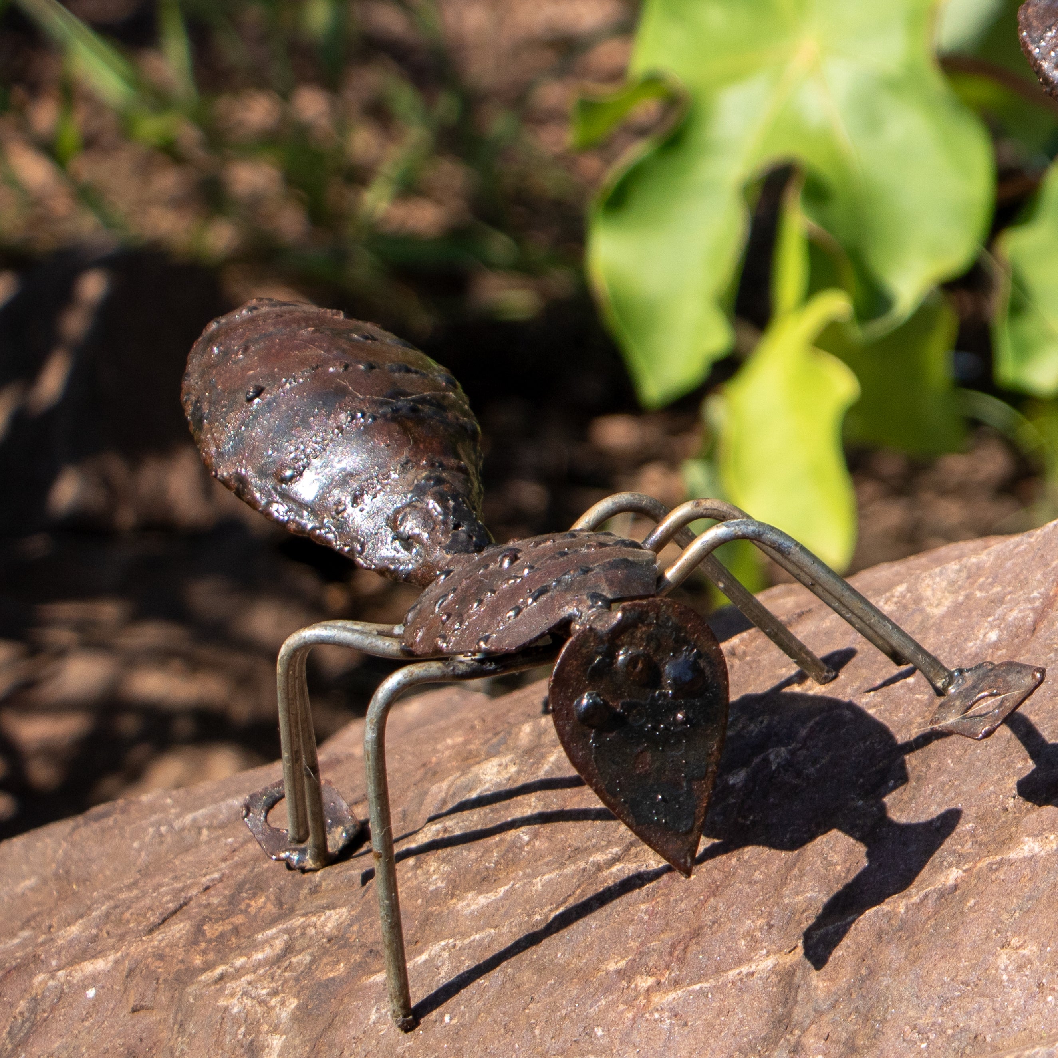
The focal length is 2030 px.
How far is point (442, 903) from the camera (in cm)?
41.2
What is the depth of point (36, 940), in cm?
43.7
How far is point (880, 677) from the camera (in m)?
0.423
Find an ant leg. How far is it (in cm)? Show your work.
Position in the image: (381, 800)
Endpoints: (396, 1023), (442, 660)
Apparent size = √((442 − 396)² + (1023 − 660)²) = 366 px
Real size ≈ 6.8 cm
Distance from the camera = focal length × real size / apparent size = 2030 × 6.8 / 366 = 37.7 cm
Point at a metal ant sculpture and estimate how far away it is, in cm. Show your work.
Position in the image: (489, 599)
Endpoints: (183, 401), (980, 737)
Apparent size = √((980 − 183)² + (737 − 401)²) = 865 px
Real size ≈ 16.4 cm
Distance from the camera = focal length × real size / apparent size = 2030 × 16.4 / 865 = 38.5 cm
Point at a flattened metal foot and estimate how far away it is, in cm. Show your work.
Position in the image: (283, 845)
Endpoints: (242, 817), (366, 834)
Apparent size = √((366 − 242)² + (834 − 817)²) = 125 px
Real size ≈ 2.7 cm
Distance from the camera = focal length × real size / apparent size = 2030 × 2.7 / 125 = 43.8 cm
